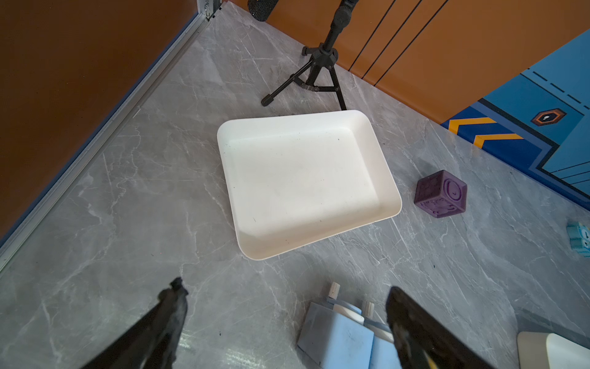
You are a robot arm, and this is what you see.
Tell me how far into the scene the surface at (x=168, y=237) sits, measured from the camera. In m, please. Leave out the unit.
0.268
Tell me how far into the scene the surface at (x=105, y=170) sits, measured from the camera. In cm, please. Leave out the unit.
27.2
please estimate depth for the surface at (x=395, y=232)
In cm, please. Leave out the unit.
36.9
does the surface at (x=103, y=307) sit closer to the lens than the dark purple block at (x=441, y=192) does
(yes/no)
Yes.
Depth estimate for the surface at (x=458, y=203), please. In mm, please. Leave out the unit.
363
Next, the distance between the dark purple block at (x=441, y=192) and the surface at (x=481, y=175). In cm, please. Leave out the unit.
23.4
